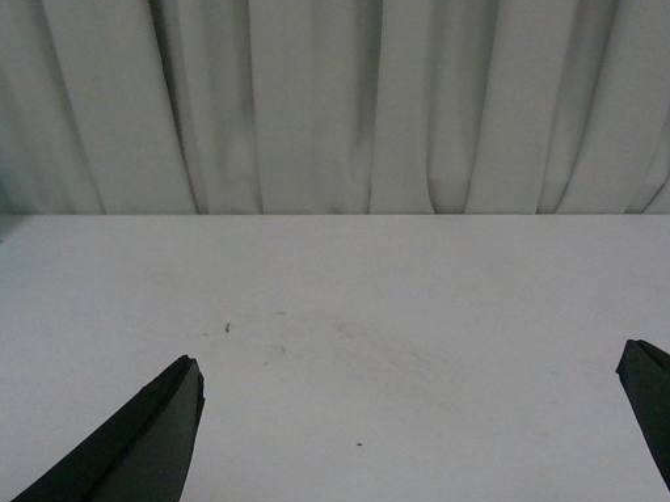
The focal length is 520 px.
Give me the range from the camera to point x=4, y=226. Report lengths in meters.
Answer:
0.717
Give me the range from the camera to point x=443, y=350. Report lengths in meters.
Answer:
0.487
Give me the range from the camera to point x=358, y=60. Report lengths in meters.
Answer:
0.568
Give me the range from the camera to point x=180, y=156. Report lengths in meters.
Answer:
0.639
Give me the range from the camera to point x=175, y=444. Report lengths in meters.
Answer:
0.092
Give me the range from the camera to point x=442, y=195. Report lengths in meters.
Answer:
0.671
